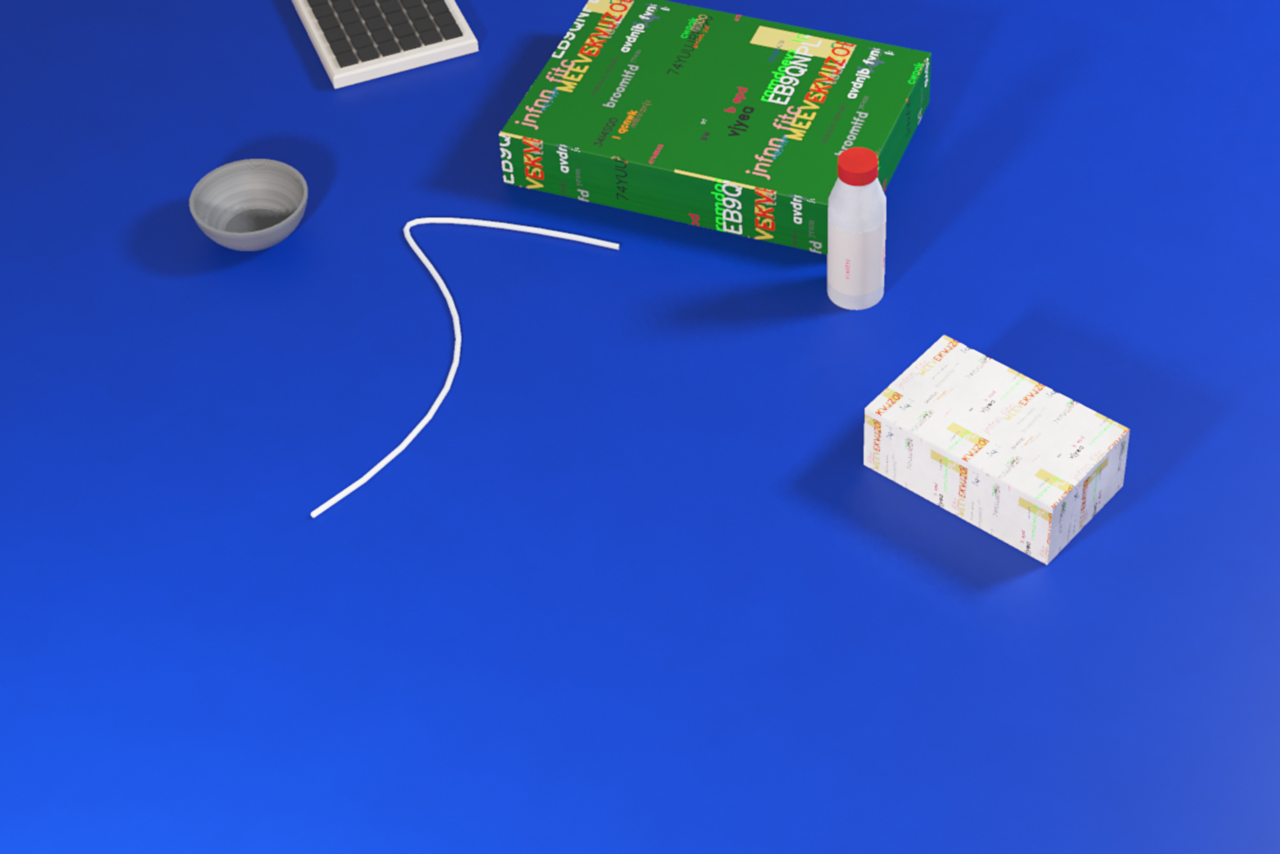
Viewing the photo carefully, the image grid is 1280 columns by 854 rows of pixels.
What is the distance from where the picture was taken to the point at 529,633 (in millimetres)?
1792

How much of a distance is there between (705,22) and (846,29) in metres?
0.14

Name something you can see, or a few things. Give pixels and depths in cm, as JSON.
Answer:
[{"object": "bowl", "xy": [249, 203], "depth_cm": 212.0}]

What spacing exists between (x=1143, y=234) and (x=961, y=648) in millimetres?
456

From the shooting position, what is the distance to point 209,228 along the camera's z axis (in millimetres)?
2053

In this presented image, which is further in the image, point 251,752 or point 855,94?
point 855,94

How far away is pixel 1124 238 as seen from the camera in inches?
80.80

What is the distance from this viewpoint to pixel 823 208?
6.631 ft

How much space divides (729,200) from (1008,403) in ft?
1.07

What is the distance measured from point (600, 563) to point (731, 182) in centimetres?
36.8

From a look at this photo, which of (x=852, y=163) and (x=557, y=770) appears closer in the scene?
(x=557, y=770)

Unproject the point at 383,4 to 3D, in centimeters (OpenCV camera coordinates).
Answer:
(-22.6, -37.2, 229.0)

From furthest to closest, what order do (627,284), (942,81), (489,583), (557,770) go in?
(942,81)
(627,284)
(489,583)
(557,770)

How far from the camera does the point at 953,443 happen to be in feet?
5.97

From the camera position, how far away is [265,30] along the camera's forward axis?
2.30 m

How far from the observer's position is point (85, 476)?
1.92m

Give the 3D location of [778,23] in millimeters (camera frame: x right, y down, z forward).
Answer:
(116, -339, 2184)

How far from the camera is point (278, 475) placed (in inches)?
75.20
